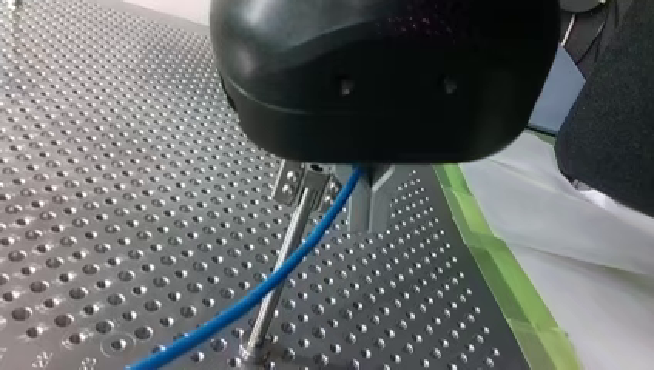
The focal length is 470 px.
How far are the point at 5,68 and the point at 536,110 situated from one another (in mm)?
898

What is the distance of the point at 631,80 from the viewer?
0.726 metres

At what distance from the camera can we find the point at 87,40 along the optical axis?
0.561 meters

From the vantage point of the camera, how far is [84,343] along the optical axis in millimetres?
237

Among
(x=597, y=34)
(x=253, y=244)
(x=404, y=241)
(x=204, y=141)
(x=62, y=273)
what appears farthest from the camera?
(x=597, y=34)

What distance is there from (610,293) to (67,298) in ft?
1.510

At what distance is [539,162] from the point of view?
2.569 ft

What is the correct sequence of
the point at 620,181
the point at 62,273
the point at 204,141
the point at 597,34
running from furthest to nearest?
the point at 597,34
the point at 620,181
the point at 204,141
the point at 62,273

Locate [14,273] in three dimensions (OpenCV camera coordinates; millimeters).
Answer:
(-175, 41, 258)

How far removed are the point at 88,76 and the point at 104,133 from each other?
120 millimetres

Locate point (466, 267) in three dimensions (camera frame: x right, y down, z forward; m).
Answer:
(0.117, 0.059, 0.410)

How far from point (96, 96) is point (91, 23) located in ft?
0.727

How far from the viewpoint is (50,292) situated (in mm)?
255

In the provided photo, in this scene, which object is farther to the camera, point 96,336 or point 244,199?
point 244,199

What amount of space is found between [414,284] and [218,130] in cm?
25.2

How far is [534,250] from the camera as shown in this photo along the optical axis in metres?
0.481

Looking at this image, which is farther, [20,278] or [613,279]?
[613,279]

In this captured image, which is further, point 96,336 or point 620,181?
point 620,181

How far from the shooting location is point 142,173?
37.9cm

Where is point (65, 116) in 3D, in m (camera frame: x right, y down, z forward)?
(-0.234, -0.073, 0.413)

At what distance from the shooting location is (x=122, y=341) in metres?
0.245

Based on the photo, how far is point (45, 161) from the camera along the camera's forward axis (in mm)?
348

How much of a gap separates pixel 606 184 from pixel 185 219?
694 mm
